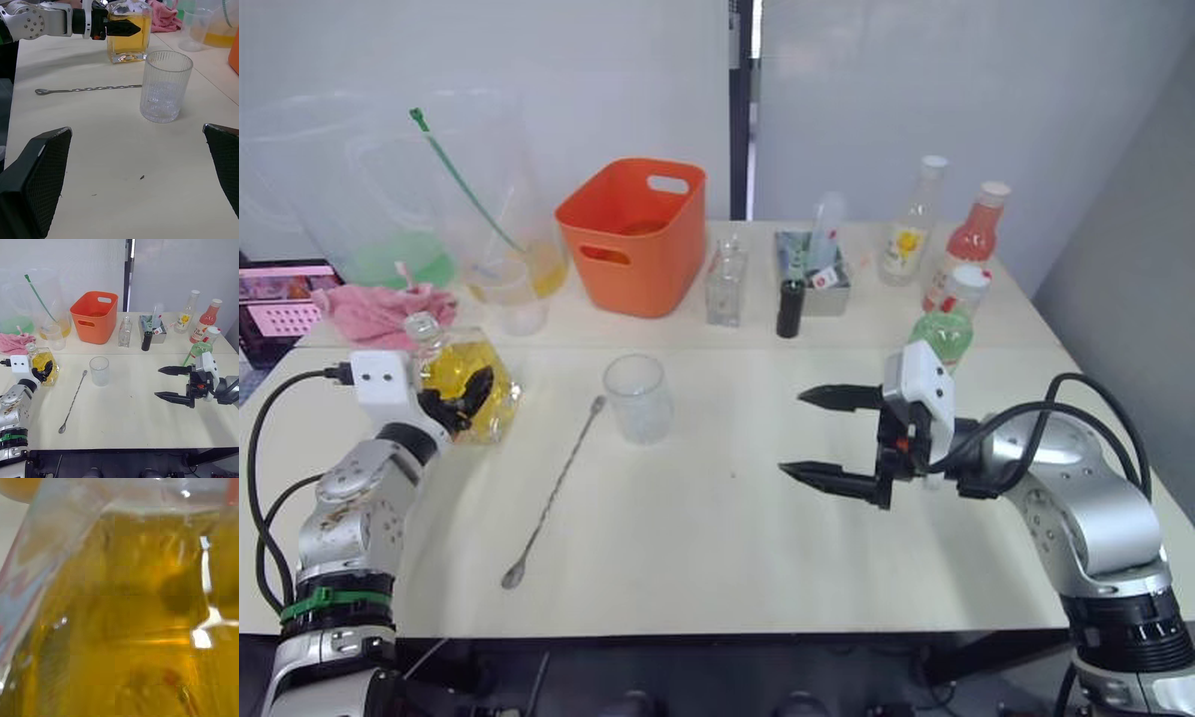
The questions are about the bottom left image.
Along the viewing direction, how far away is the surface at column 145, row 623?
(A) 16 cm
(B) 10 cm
(B) 10 cm
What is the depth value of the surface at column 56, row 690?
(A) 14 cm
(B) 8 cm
(B) 8 cm
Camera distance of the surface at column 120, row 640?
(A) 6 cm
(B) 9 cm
(B) 9 cm
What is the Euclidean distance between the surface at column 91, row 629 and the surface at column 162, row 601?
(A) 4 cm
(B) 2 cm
(B) 2 cm
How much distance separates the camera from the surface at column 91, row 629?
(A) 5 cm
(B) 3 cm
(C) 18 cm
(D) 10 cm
(D) 10 cm
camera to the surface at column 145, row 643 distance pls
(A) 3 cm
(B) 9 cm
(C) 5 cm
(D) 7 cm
(B) 9 cm
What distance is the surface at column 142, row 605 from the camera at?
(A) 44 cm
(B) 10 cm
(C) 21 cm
(B) 10 cm
